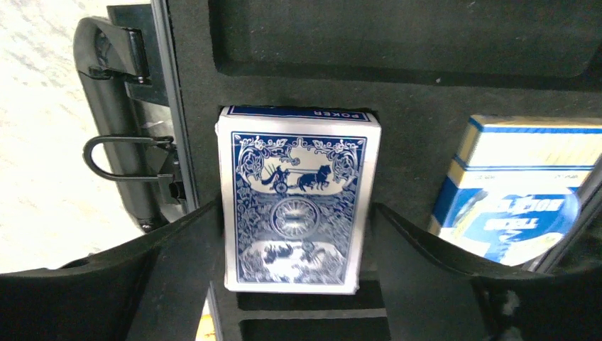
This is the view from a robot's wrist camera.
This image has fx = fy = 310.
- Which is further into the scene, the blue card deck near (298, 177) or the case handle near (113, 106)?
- the case handle
